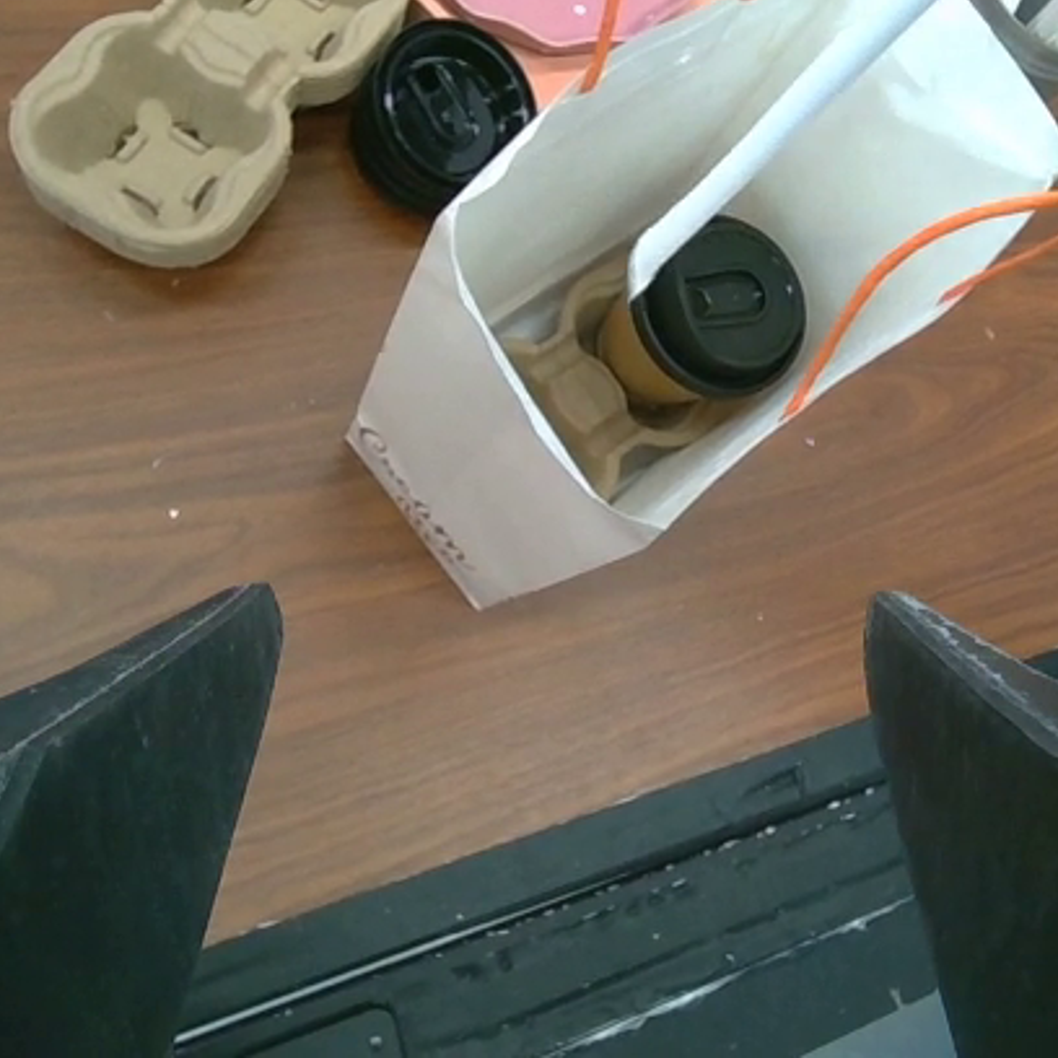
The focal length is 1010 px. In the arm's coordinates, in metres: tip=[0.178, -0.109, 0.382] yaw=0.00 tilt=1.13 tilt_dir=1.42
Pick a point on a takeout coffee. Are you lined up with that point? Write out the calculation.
Takeout coffee: pixel (717, 304)
Going straight down, the gripper lands at: (359, 686)
Error right in the picture ≈ 0.138 m
Error up in the picture ≈ 0.169 m
Picture right, in the arm's axes = (cos(yaw), sin(yaw)) = (cos(0.00), sin(0.00)) = (1.000, 0.000)
Picture up, in the arm's axes = (-sin(yaw), cos(yaw)) = (0.000, 1.000)
Move = error right · picture right + error up · picture up = 0.138 · (1.000, 0.000) + 0.169 · (0.000, 1.000) = (0.138, 0.169) m
New position = tip + move = (0.178, -0.109) + (0.138, 0.169) = (0.316, 0.060) m
Length of the move = √(0.138² + 0.169²) = 0.218 m
Lined up (within 0.02 m)? 0.218 ≥ 0.02, so no
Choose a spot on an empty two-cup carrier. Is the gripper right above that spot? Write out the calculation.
Empty two-cup carrier: pixel (206, 60)
Going straight down, the gripper lands at: (359, 686)
Error right in the picture ≈ -0.097 m
Error up in the picture ≈ 0.283 m
Picture right, in the arm's axes = (cos(yaw), sin(yaw)) = (cos(0.00), sin(0.00)) = (1.000, 0.000)
Picture up, in the arm's axes = (-sin(yaw), cos(yaw)) = (0.000, 1.000)
Move = error right · picture right + error up · picture up = -0.097 · (1.000, 0.000) + 0.283 · (0.000, 1.000) = (-0.097, 0.283) m
New position = tip + move = (0.178, -0.109) + (-0.097, 0.283) = (0.081, 0.174) m
Length of the move = √((-0.097)² + 0.283²) = 0.299 m
Lined up (within 0.02 m)? 0.299 ≥ 0.02, so no
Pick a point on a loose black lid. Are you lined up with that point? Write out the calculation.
Loose black lid: pixel (447, 105)
Going straight down, the gripper lands at: (359, 686)
Error right in the picture ≈ 0.019 m
Error up in the picture ≈ 0.295 m
Picture right, in the arm's axes = (cos(yaw), sin(yaw)) = (cos(0.00), sin(0.00)) = (1.000, 0.000)
Picture up, in the arm's axes = (-sin(yaw), cos(yaw)) = (0.000, 1.000)
Move = error right · picture right + error up · picture up = 0.019 · (1.000, 0.000) + 0.295 · (0.000, 1.000) = (0.019, 0.295) m
New position = tip + move = (0.178, -0.109) + (0.019, 0.295) = (0.197, 0.186) m
Length of the move = √(0.019² + 0.295²) = 0.296 m
Lined up (within 0.02 m)? 0.296 ≥ 0.02, so no
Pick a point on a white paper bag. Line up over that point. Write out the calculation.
White paper bag: pixel (478, 475)
Going straight down, the gripper lands at: (359, 686)
Error right in the picture ≈ 0.023 m
Error up in the picture ≈ 0.069 m
Picture right, in the arm's axes = (cos(yaw), sin(yaw)) = (cos(0.00), sin(0.00)) = (1.000, 0.000)
Picture up, in the arm's axes = (-sin(yaw), cos(yaw)) = (0.000, 1.000)
Move = error right · picture right + error up · picture up = 0.023 · (1.000, 0.000) + 0.069 · (0.000, 1.000) = (0.023, 0.069) m
New position = tip + move = (0.178, -0.109) + (0.023, 0.069) = (0.201, -0.040) m
Length of the move = √(0.023² + 0.069²) = 0.073 m
Lined up before moving (within 0.02 m)? 0.073 ≥ 0.02, so no
